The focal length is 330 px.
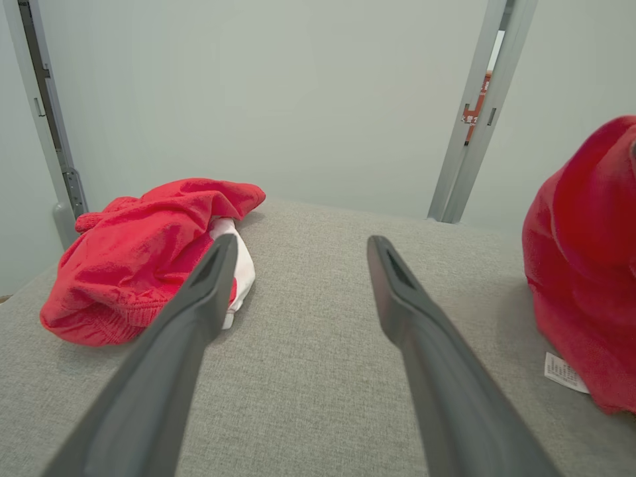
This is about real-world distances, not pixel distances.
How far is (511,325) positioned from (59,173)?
0.82 meters

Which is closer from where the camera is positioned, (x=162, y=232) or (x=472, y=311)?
(x=162, y=232)

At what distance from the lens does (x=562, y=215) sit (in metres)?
0.21

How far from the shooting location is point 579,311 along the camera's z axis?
0.25 m

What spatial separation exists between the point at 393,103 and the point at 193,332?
69.7 cm

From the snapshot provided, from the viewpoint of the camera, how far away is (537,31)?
588mm

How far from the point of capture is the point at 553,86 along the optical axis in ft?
2.06

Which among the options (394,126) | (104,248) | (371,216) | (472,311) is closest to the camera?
(104,248)

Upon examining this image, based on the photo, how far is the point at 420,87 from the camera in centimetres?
65.2

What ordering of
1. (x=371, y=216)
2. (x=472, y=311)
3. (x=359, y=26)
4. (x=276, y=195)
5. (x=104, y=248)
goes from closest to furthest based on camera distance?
(x=104, y=248) < (x=472, y=311) < (x=371, y=216) < (x=359, y=26) < (x=276, y=195)

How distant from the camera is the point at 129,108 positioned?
73.7cm

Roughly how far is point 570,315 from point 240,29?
0.71 m

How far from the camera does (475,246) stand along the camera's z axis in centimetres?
42.1

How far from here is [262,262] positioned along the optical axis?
339mm

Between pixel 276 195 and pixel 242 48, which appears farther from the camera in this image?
pixel 276 195

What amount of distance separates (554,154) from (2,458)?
899mm

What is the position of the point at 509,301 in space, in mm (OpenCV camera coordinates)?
(184, 60, 328)

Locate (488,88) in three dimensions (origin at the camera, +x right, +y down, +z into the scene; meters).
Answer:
(0.333, -0.294, 0.645)

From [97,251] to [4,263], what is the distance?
0.54m

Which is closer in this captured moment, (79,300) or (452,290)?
(79,300)

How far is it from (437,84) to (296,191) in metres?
0.38

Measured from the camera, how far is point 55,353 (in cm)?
22.6

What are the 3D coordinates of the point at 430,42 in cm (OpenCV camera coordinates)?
(21.2, -37.2, 61.3)
